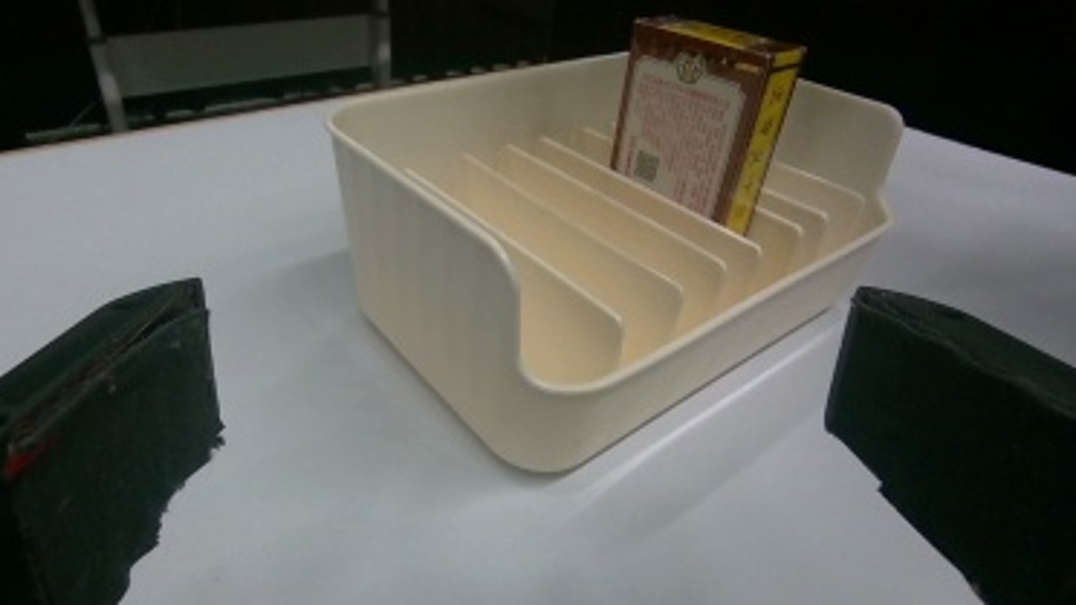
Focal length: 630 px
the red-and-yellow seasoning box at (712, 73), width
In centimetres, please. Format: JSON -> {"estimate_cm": 6.5}
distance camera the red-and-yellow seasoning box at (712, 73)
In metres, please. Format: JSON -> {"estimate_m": 0.241}
